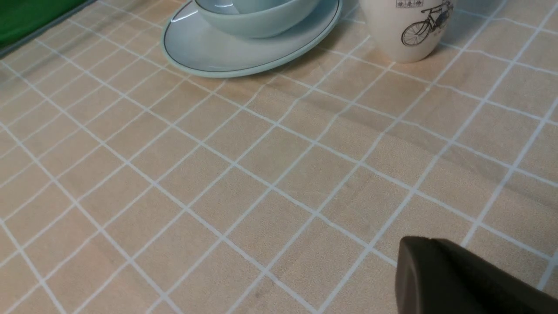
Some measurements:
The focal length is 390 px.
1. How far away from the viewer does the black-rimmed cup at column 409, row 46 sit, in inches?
11.9 in
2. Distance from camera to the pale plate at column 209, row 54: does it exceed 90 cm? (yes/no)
no
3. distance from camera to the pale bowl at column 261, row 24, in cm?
33.7 cm
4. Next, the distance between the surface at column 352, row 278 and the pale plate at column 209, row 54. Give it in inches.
10.1 in
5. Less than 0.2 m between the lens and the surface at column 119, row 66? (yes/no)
no
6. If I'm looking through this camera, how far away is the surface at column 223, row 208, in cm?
26.6 cm
